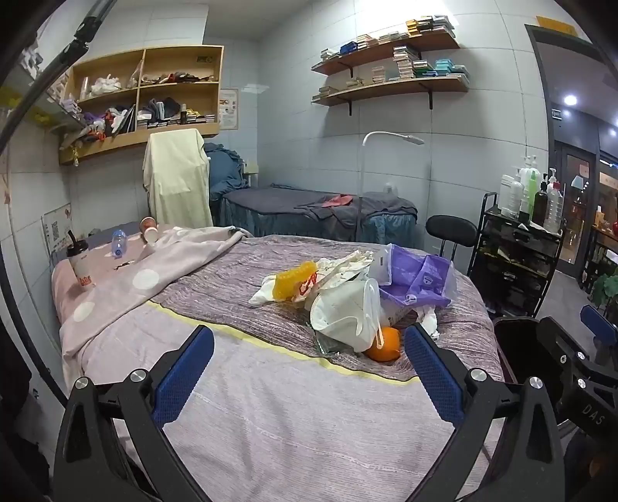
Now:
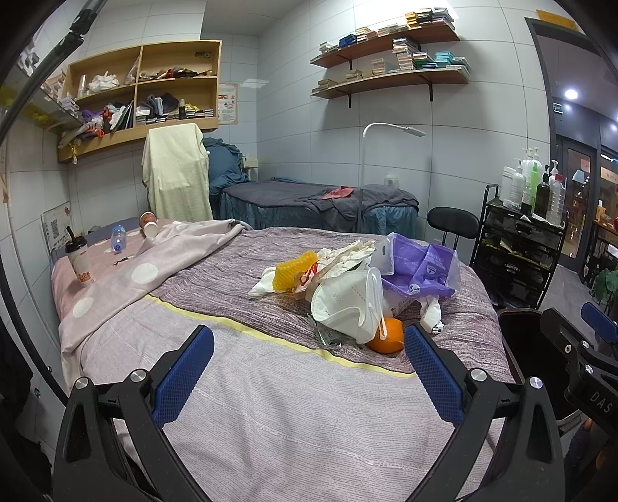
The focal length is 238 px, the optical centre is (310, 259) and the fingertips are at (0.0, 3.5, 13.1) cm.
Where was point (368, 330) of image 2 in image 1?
[365, 339]
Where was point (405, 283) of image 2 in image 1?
[402, 293]
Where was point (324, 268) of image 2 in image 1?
[323, 278]
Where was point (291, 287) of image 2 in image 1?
[291, 296]
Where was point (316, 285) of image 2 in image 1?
[315, 295]
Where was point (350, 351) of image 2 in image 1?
[347, 360]
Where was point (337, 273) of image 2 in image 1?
[336, 283]
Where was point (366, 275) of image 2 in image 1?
[364, 285]
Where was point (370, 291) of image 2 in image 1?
[368, 302]
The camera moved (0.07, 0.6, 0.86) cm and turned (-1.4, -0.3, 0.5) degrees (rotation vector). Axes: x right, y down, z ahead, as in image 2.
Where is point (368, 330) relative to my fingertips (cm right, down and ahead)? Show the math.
Same point in image 1: (365, 339)
Lens distortion: small
With the camera's turn undone = (365, 339) rotated by (1.4, 0.3, -0.5) degrees = (367, 332)
Disparity in y = 332 - 330 = 2 px, too small to triangulate
Depth by eye ≈ 26.8 cm
Right of the camera ≈ 6.9 cm
Down from the camera ≈ 8.5 cm
From the fingertips = (right, down, depth) - fingertips = (6.9, 8.5, 26.8) - (0.0, 3.5, 13.1) = (6.9, 5.0, 13.7) cm
Between the fingers? no
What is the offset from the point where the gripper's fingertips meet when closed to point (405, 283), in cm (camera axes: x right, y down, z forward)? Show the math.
Same point in image 1: (402, 293)
Lens distortion: small
With the camera's turn undone = (402, 293) rotated by (1.4, 0.3, -0.5) degrees = (403, 286)
Disparity in y = 286 - 283 = 3 px, too small to triangulate
Depth by eye ≈ 33.5 cm
Right of the camera ≈ 14.3 cm
Down from the camera ≈ 3.7 cm
From the fingertips = (right, down, depth) - fingertips = (14.3, 3.7, 33.5) - (0.0, 3.5, 13.1) = (14.3, 0.2, 20.4) cm
Between the fingers? no
